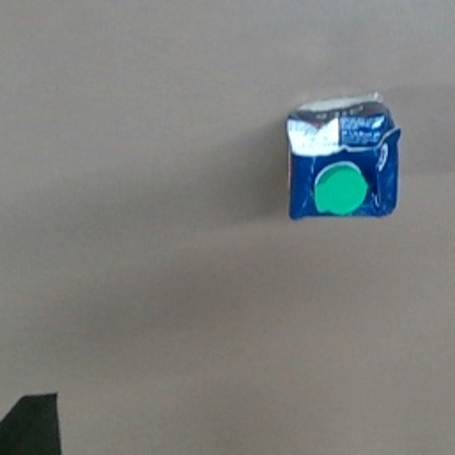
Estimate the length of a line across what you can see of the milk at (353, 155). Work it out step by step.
True size ~ 7.0 cm
Edge pixels: (291, 157), (397, 155)
Apparent size = sqrt((397 - 291)**2 + (157 - 155)**2) = 106 px
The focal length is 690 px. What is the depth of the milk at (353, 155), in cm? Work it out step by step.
Distance from the camera = focal length * true size / apparent size = 690 * 7.0 / 106 = 45.6 cm
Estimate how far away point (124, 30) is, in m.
0.620
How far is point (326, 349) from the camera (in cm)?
66.4
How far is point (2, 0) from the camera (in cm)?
61.8
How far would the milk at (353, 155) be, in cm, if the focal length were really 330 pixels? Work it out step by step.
Distance from the camera = focal length * true size / apparent size = 330 * 7.0 / 106 = 21.8 cm
